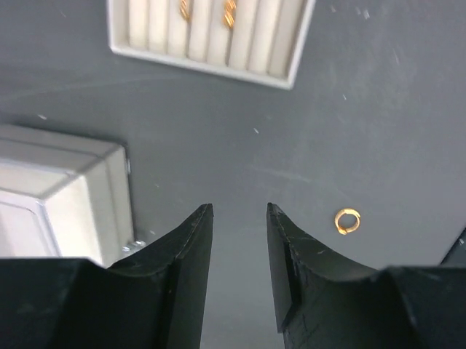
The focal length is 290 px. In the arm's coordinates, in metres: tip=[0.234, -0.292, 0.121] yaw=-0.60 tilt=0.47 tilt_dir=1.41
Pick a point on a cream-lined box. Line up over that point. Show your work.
Cream-lined box: at (259, 51)
Going straight down, the gripper lands at: (266, 144)
Offset right in the picture: about -0.005 m
Offset up in the picture: about 0.074 m
Picture right, in the arm's axes = (cos(yaw), sin(yaw)) = (cos(-0.60), sin(-0.60)) = (0.825, -0.565)
Picture up, in the arm's axes = (-sin(yaw), cos(yaw)) = (0.565, 0.825)
Move = offset right * picture right + offset up * picture up = -0.005 * (0.825, -0.565) + 0.074 * (0.565, 0.825) = (0.038, 0.064) m
Target = tip + move = (0.234, -0.292) + (0.038, 0.064) = (0.272, -0.228) m
Distance to move = sqrt(0.038^2 + 0.064^2) = 0.074 m
Lined up to begin with (within 0.02 m)? 0.074 >= 0.02, so no
